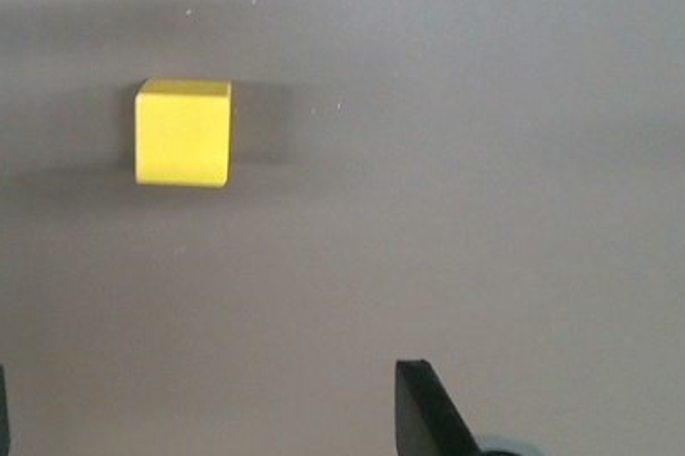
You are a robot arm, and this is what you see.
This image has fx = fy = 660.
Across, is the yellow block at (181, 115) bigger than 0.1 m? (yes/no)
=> No
